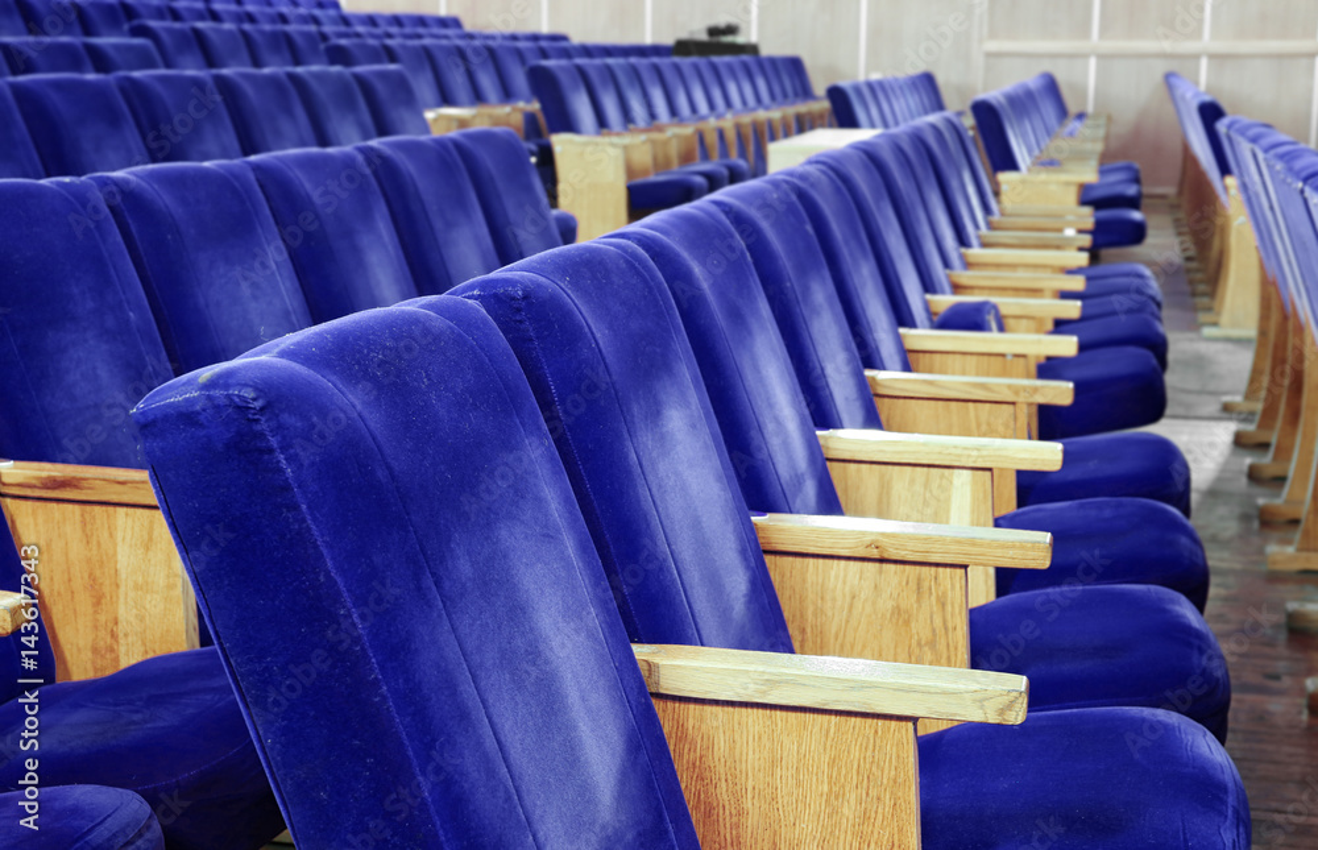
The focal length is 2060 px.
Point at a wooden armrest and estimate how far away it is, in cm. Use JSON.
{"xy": [833, 684], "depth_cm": 184.4}
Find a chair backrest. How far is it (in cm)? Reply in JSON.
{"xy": [639, 446], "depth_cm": 198.0}
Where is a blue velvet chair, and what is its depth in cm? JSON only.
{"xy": [812, 490], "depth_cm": 244.7}
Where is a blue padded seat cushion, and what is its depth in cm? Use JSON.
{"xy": [1105, 649], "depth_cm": 236.0}
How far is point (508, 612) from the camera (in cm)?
167.2
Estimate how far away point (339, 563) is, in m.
1.542
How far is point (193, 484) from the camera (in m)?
1.512
